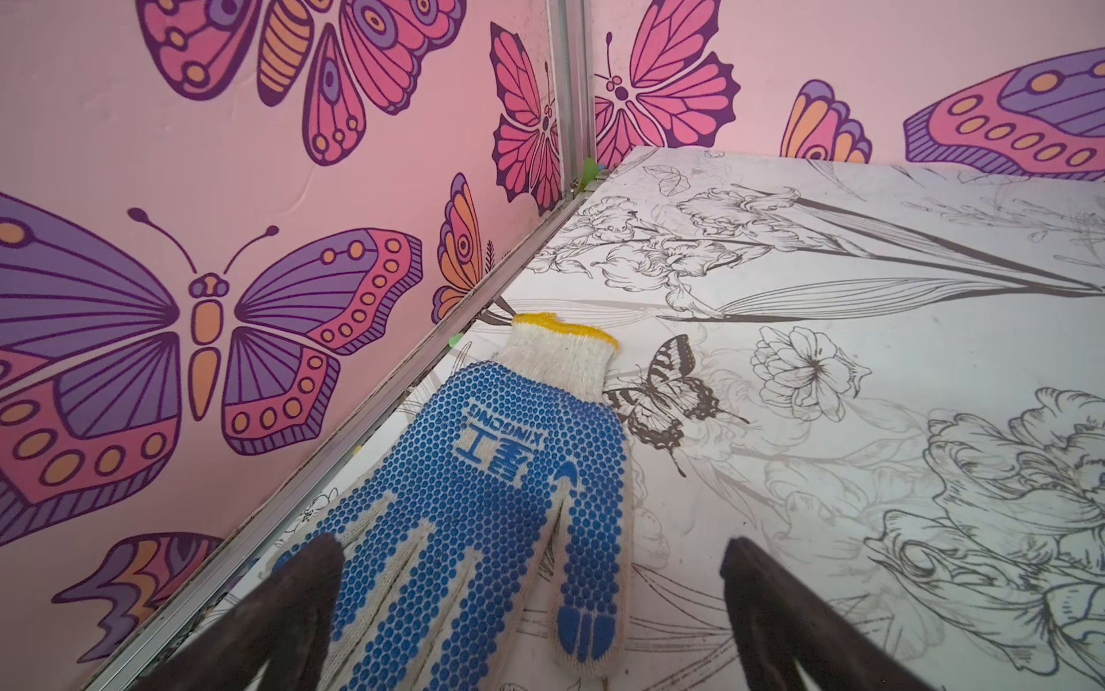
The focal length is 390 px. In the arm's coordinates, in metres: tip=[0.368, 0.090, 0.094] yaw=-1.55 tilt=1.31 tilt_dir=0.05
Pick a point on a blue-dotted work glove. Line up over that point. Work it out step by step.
Blue-dotted work glove: at (479, 478)
Spot straight below the gripper: (564, 644)
Gap right in the image ≈ -0.039 m
Gap up in the image ≈ 0.064 m
Image right, in the arm's axes = (cos(yaw), sin(yaw)) = (cos(-1.55), sin(-1.55)) = (0.021, -1.000)
Image up, in the arm's axes = (-sin(yaw), cos(yaw)) = (1.000, 0.021)
Move = gap right × image right + gap up × image up = -0.039 × (0.021, -1.000) + 0.064 × (1.000, 0.021) = (0.063, 0.040) m
Target = tip + move = (0.368, 0.090) + (0.063, 0.040) = (0.431, 0.130) m
Length of the move = √(0.063² + 0.040²) = 0.075 m
Lined up to begin with (within 0.02 m)? 0.075 ≥ 0.02, so no
